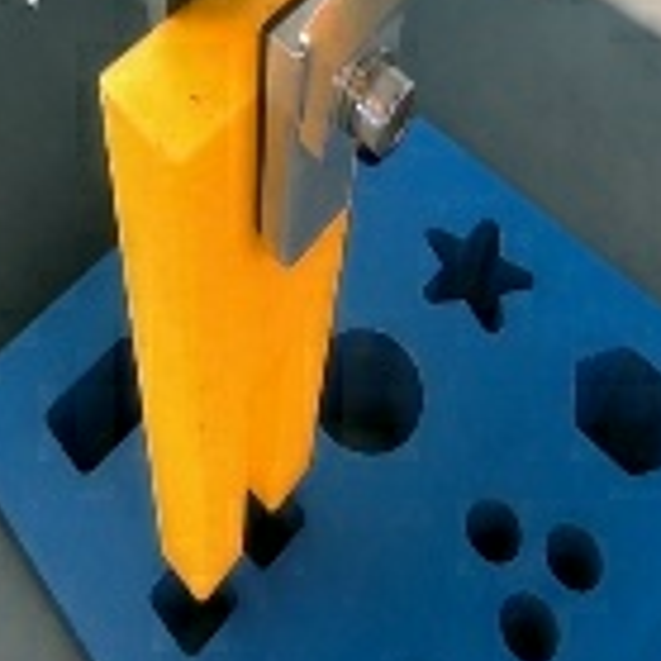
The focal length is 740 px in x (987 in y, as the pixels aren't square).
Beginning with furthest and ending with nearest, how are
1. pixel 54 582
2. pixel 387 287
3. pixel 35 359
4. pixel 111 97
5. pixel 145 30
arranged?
pixel 145 30 → pixel 387 287 → pixel 35 359 → pixel 54 582 → pixel 111 97

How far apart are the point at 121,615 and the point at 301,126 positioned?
0.165 meters

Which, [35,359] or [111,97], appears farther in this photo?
[35,359]

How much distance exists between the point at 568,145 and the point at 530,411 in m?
0.141

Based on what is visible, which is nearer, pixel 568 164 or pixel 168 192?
pixel 168 192

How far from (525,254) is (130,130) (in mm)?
234

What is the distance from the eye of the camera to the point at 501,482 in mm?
276

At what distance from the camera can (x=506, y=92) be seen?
15.84 inches

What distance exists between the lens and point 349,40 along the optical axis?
0.370ft

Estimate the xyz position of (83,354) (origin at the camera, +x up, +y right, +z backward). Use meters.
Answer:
(-0.007, -0.098, -0.284)

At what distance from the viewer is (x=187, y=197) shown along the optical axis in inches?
4.95

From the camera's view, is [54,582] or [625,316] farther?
[625,316]

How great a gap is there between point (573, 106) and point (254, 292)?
274mm

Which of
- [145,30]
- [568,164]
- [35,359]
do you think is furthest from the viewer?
[568,164]

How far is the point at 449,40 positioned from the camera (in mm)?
416

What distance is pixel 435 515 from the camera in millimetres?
268

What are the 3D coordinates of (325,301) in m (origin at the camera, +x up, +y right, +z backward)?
(0.006, -0.002, -0.193)

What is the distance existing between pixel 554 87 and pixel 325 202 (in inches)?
11.01

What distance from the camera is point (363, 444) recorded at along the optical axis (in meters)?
0.332

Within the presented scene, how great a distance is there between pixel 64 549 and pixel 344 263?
0.469 feet

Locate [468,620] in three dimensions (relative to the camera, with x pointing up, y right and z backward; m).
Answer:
(-0.071, 0.044, -0.252)

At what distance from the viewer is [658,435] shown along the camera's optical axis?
314 mm

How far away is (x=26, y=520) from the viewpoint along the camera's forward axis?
0.251 metres
